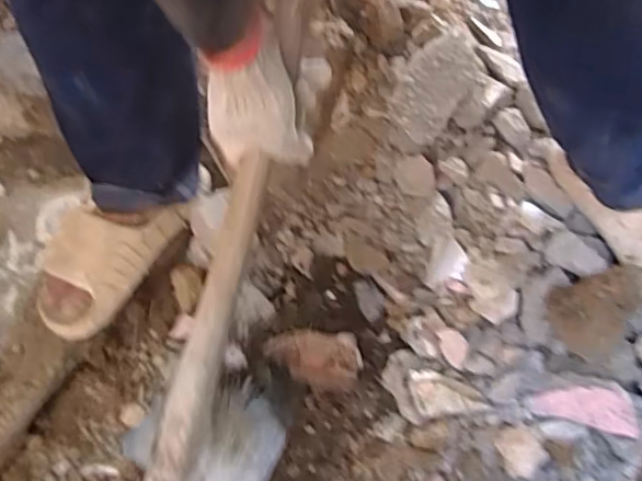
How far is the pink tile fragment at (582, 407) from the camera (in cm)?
80.9
